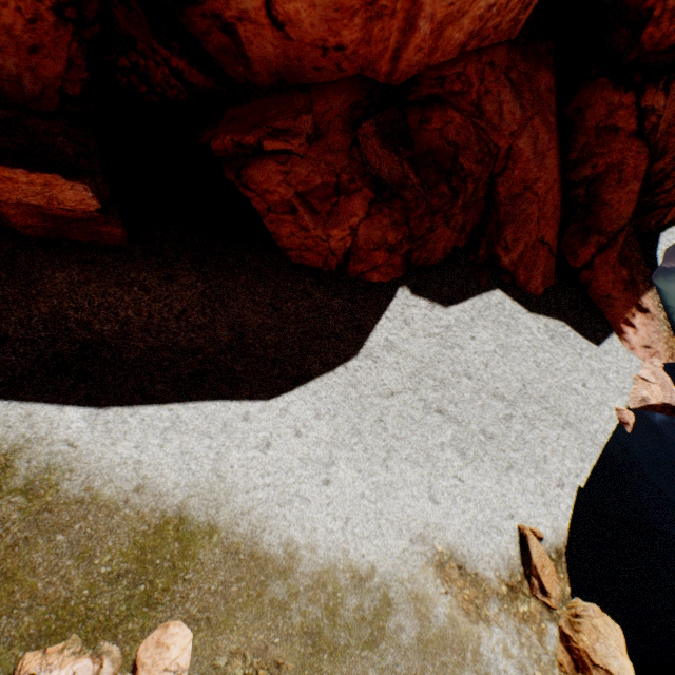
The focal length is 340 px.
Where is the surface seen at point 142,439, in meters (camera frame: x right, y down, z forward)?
(-3.94, 2.06, 6.83)

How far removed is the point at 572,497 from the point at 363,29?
14692 millimetres

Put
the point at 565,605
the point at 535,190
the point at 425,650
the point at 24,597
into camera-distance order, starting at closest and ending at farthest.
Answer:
the point at 24,597 < the point at 425,650 < the point at 565,605 < the point at 535,190

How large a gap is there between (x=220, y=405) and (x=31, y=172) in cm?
546

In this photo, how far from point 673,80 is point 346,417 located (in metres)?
17.7

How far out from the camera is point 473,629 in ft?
22.4

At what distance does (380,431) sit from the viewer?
8.24 m

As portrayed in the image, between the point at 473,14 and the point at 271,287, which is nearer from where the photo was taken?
the point at 271,287

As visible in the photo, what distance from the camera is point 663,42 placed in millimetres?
11570

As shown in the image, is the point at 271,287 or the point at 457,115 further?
the point at 457,115

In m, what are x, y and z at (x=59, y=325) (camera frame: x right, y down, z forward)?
(-6.04, -0.26, 7.34)

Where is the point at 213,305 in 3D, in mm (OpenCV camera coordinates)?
(-3092, -803, 8422)

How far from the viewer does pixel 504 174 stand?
1077cm

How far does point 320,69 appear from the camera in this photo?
1062 cm

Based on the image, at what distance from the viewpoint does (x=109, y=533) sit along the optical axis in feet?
19.5

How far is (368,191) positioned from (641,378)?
13067mm

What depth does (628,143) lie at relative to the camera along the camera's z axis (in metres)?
13.0

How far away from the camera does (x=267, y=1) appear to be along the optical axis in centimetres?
943

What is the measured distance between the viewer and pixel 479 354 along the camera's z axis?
1005cm

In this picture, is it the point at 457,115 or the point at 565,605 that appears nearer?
the point at 565,605

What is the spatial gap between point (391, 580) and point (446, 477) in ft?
8.72

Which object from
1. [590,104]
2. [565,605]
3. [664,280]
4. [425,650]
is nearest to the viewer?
[425,650]

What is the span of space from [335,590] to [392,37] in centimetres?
1388
